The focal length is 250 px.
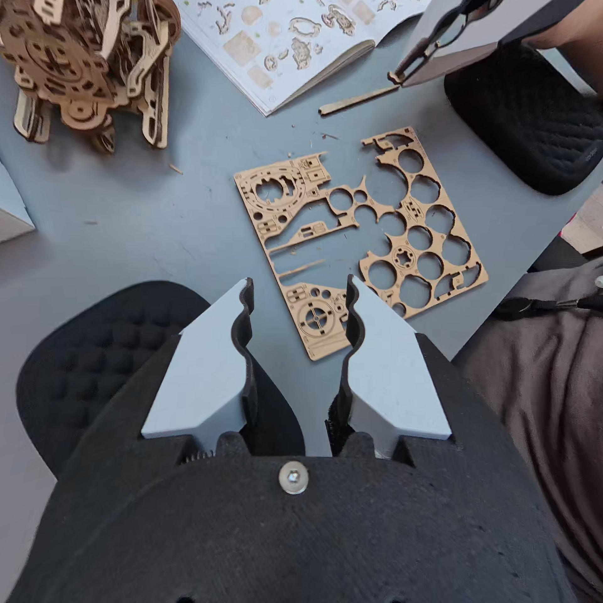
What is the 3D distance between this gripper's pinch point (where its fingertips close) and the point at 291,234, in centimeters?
7.5

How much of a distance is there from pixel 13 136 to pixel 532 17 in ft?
1.267

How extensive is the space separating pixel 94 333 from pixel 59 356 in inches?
0.87

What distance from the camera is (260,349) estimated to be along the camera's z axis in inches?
7.59

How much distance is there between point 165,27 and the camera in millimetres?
189

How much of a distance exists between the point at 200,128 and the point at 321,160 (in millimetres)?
108

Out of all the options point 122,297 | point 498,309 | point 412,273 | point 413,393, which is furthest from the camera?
point 498,309

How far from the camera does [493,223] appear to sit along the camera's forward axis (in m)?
0.250

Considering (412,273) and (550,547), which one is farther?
(412,273)

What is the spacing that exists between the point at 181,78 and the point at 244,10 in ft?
0.304

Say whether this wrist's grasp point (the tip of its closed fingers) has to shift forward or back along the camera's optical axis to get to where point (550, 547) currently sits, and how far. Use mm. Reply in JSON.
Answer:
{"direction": "back", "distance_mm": 108}

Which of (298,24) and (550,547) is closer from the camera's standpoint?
(550,547)

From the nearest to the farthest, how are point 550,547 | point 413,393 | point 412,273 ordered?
point 550,547 → point 413,393 → point 412,273

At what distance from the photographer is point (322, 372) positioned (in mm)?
197

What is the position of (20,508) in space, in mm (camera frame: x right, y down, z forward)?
(-169, 125, 153)

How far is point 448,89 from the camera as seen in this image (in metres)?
0.268

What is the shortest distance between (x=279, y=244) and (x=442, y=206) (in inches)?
6.27

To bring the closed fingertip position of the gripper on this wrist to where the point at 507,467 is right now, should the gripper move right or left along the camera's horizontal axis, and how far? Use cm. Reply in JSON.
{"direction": "right", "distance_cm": 4.5}

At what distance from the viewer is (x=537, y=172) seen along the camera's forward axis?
10.00 inches

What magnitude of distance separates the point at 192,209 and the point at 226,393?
0.180 m

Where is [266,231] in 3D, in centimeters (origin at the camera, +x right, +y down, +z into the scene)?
(-2.8, -5.7, 20.5)

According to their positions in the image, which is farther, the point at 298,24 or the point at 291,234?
the point at 298,24

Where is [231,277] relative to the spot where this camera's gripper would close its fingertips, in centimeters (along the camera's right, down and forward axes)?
(-5.4, -0.4, 4.7)

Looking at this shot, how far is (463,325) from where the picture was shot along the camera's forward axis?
0.223 meters

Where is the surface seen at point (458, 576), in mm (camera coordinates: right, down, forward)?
(24, 42, 39)

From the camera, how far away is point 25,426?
14.6 cm

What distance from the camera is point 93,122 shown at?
0.566 ft
